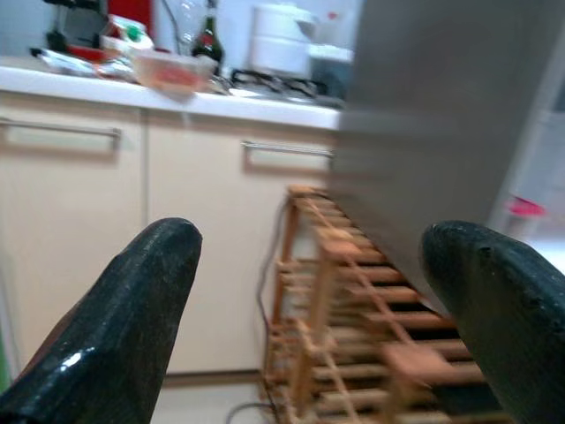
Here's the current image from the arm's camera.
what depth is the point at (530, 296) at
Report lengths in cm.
6.4 centimeters

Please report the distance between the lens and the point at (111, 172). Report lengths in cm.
70.7 centimeters

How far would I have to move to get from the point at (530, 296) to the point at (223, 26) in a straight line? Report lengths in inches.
47.6 inches

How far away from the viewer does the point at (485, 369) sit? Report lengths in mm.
79 millimeters

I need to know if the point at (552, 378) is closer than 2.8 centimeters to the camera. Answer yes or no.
no

